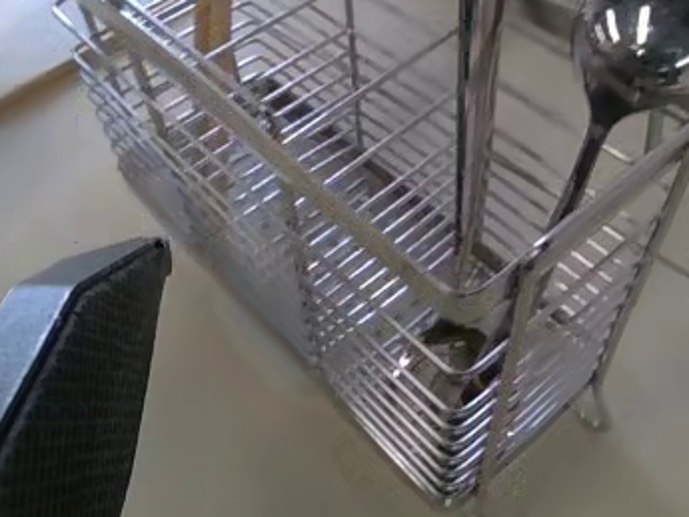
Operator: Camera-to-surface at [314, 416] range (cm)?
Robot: approximately 29 cm
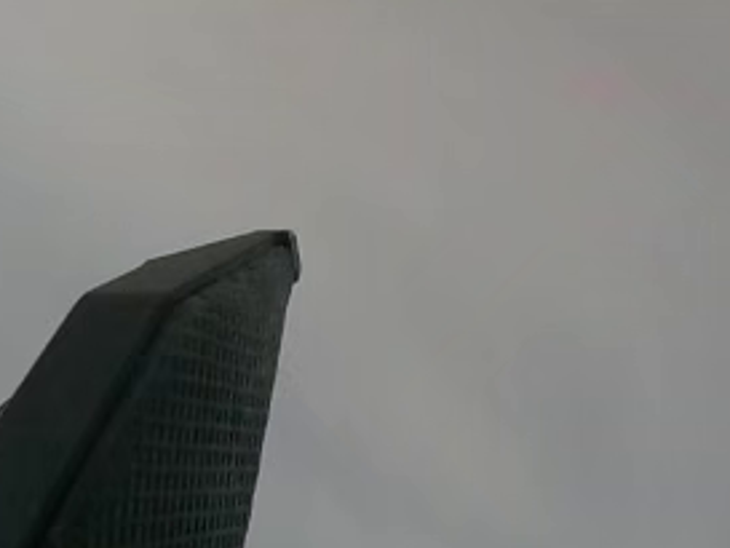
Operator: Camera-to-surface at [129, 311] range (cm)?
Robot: approximately 8 cm
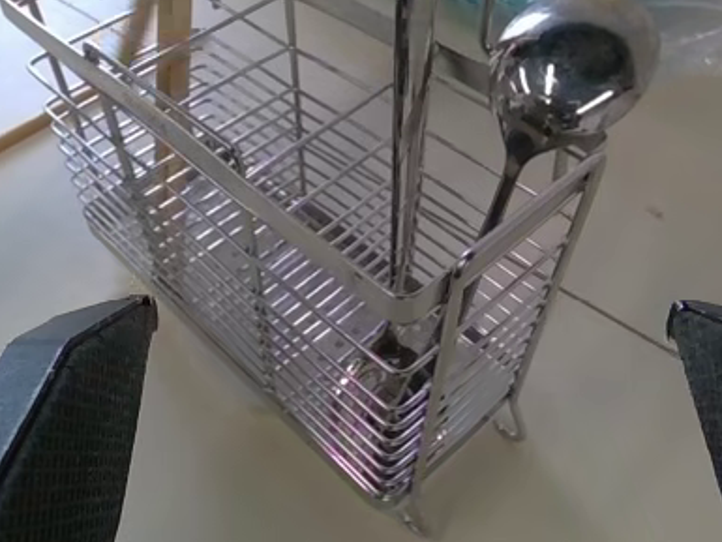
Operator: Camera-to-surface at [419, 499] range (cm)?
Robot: approximately 29 cm
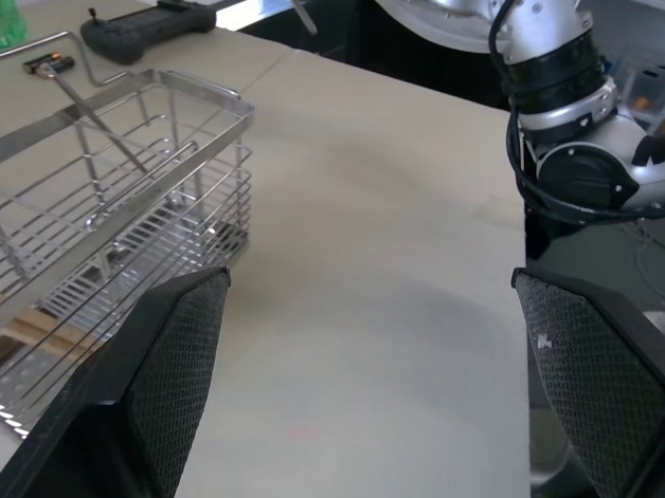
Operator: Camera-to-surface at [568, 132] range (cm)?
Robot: approximately 28 cm
